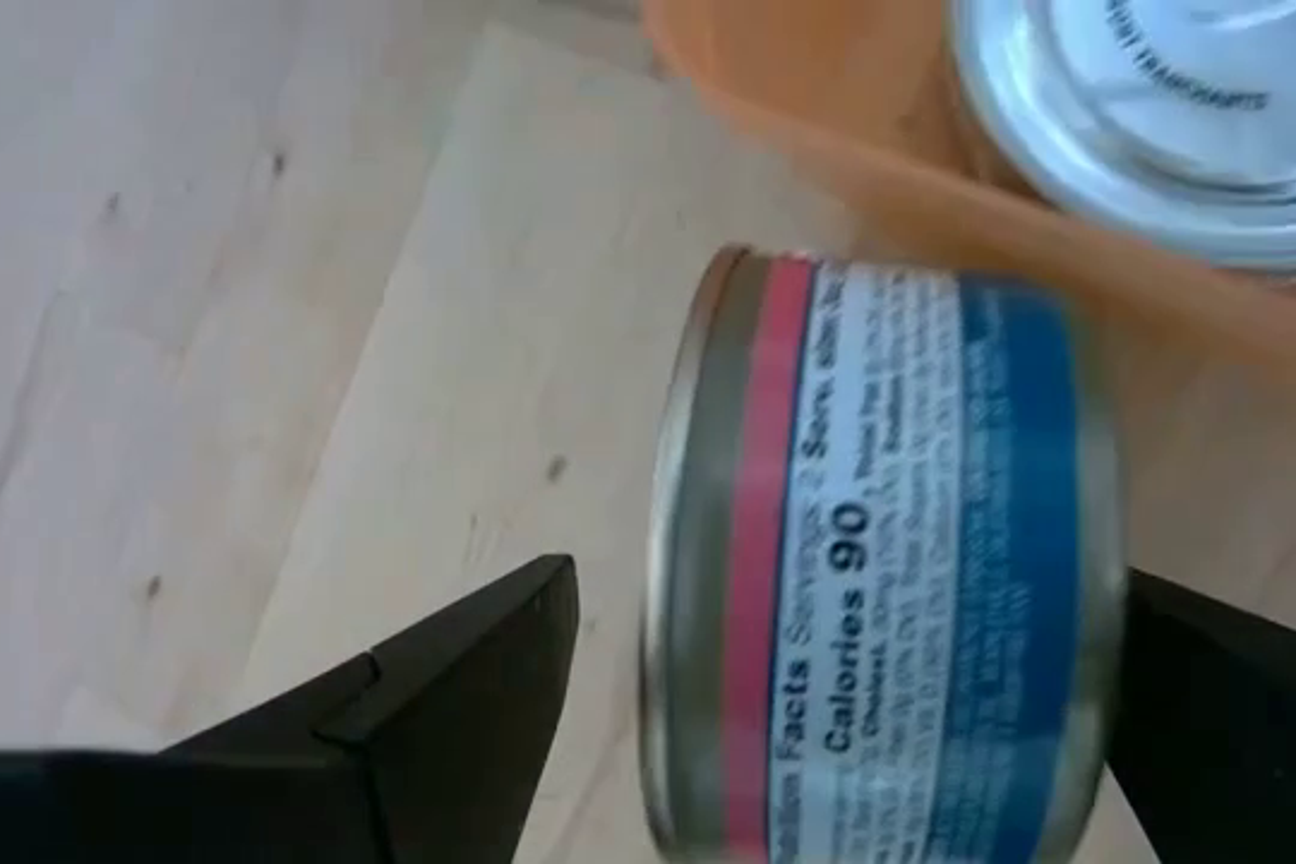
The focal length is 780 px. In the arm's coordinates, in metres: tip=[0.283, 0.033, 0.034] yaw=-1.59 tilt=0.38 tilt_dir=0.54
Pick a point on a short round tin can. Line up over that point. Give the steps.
Short round tin can: pixel (886, 553)
Spot straight below the gripper: (807, 575)
Gap right in the picture ≈ 0.012 m
Gap up in the picture ≈ 0.009 m
Picture right, in the arm's axes = (cos(yaw), sin(yaw)) = (cos(-1.59), sin(-1.59)) = (-0.019, -1.000)
Picture up, in the arm's axes = (-sin(yaw), cos(yaw)) = (1.000, -0.019)
Move = gap right * picture right + gap up * picture up = 0.012 * (-0.019, -1.000) + 0.009 * (1.000, -0.019) = (0.009, -0.012) m
Target = tip + move = (0.283, 0.033) + (0.009, -0.012) = (0.292, 0.021) m
Length of the move = sqrt(0.009^2 + (-0.012)^2) = 0.015 m
Lined up before moving (within 0.02 m)? 0.015 < 0.02, so yes
